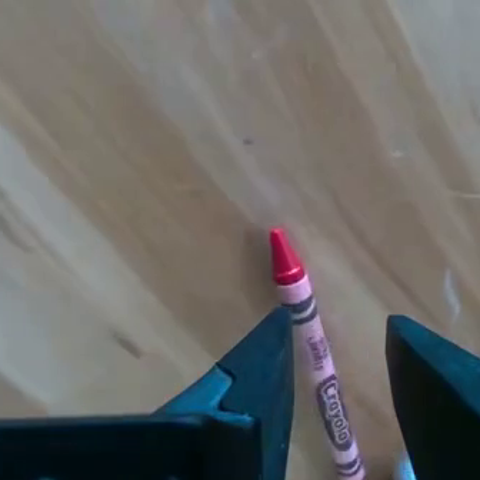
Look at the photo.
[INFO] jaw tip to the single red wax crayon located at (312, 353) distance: 0.023 m.
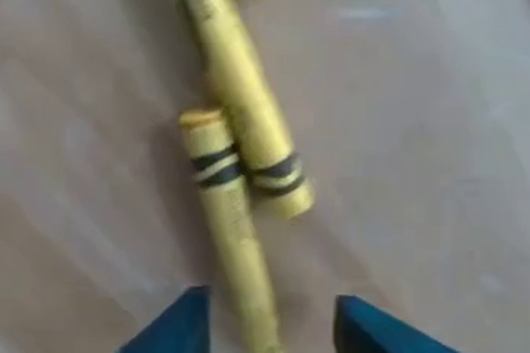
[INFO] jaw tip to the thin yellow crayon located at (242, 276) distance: 0.012 m.
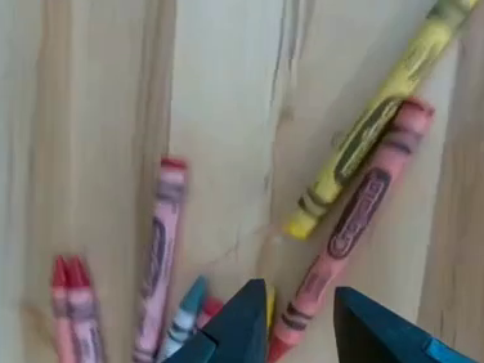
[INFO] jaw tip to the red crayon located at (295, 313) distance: 0.027 m.
